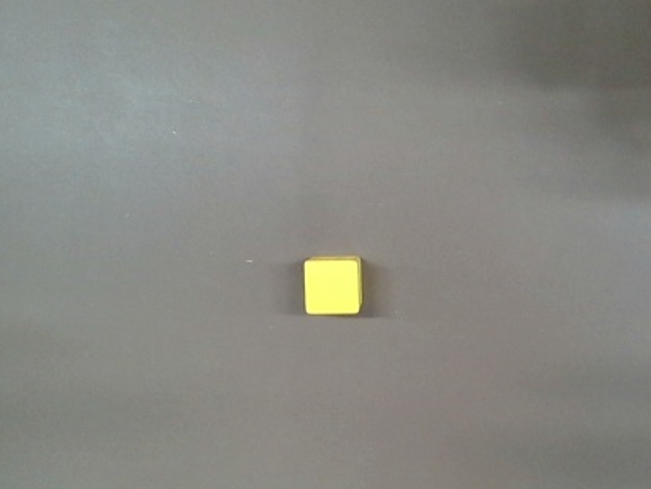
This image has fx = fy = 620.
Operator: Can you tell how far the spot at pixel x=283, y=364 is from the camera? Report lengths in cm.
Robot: Depth: 62.6cm.
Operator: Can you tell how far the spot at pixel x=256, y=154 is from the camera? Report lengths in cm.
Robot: Depth: 61.5cm.
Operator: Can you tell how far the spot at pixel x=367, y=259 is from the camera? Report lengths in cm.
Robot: Depth: 60.8cm.
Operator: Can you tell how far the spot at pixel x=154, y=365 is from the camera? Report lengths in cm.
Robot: Depth: 64.3cm.
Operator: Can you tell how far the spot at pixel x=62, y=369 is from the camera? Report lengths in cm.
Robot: Depth: 65.5cm.
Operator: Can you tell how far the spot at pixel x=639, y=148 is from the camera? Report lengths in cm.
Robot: Depth: 57.0cm.
